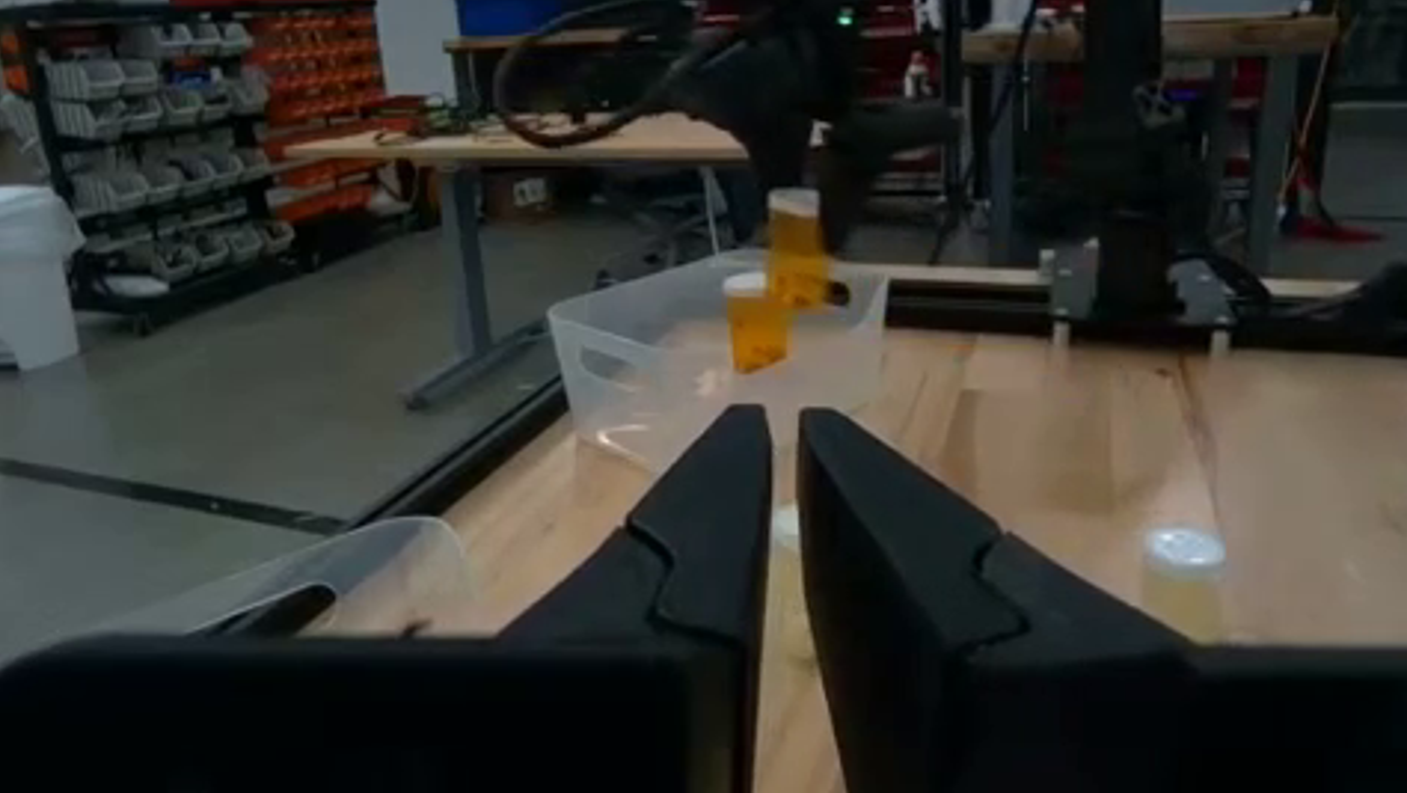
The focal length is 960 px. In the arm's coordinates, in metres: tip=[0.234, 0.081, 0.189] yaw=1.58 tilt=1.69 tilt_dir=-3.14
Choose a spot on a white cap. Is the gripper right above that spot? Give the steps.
White cap: pixel (1182, 550)
Spot straight below the gripper: below the picture
Offset right in the picture ≈ 0.153 m
Offset up in the picture ≈ 0.211 m
Picture right, in the arm's axes = (cos(yaw), sin(yaw)) = (cos(1.58), sin(1.58)) = (-0.009, 1.000)
Picture up, in the arm's axes = (-sin(yaw), cos(yaw)) = (-1.000, -0.009)
Move = offset right × picture right + offset up × picture up = 0.153 × (-0.009, 1.000) + 0.211 × (-1.000, -0.009) = (-0.212, 0.151) m
New position = tip + move = (0.234, 0.081) + (-0.212, 0.151) = (0.022, 0.232) m
Length of the move = √((-0.212)² + 0.151²) = 0.260 m
Lined up (within 0.02 m)? 0.260 ≥ 0.02, so no
